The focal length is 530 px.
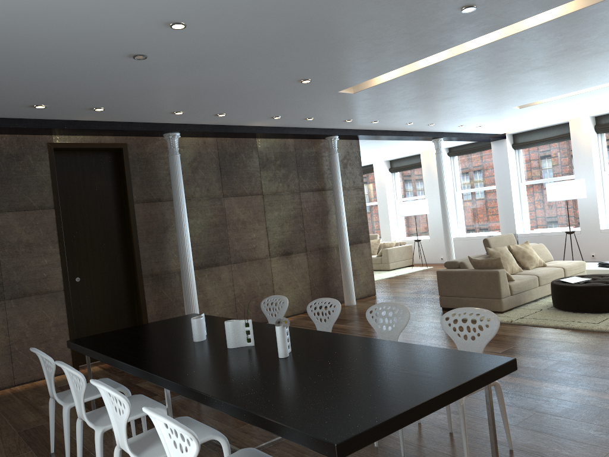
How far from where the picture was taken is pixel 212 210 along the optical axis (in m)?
7.77

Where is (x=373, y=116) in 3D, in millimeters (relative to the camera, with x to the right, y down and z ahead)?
(1054, -1721, 8096)

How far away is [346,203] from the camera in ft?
31.1

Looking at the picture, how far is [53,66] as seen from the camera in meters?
4.32

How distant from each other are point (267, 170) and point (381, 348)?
5737mm

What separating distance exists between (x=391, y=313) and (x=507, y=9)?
4793 millimetres

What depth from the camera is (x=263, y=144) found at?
27.6ft

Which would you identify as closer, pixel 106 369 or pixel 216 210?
pixel 106 369

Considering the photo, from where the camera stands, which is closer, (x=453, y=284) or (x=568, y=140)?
(x=453, y=284)

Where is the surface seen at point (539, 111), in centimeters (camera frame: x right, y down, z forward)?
(420, -209, 944)

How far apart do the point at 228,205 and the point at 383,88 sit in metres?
2.94

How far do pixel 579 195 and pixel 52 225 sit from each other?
29.8 feet

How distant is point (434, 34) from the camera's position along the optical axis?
181 inches

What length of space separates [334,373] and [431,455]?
1.08 m

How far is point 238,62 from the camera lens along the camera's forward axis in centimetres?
475

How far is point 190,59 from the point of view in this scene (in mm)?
4527

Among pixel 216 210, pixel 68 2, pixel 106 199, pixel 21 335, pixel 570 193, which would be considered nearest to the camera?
pixel 68 2

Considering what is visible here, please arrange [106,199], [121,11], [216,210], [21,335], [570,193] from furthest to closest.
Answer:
[570,193]
[216,210]
[106,199]
[21,335]
[121,11]

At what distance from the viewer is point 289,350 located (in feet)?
10.4

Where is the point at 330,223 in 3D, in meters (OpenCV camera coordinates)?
(0.46, -0.09, 9.21)

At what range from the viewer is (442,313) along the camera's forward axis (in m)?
7.43

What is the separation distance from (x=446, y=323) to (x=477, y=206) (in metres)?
10.5

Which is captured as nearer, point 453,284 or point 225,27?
point 225,27
